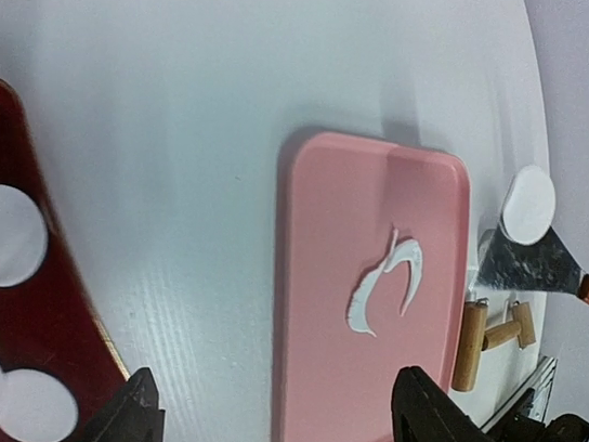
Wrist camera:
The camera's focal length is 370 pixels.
the dark red tray at [64, 317] or the dough at [363, 302] farther away:
dough
range offset the pink mat at [367, 382] behind the spatula at [524, 263] (centimetres):
7.0
point [422, 247] depth (centimetres):
33.1
the dark red tray at [64, 317] ↔ the pink mat at [367, 382] distance (centimetres):
25.0
depth to the wooden rolling pin at [472, 345] (centimetres):
36.7
farther one between point [321, 367] and point [64, 336]:
point [321, 367]
point [384, 398] depth (from camera) (centimetres):
32.1
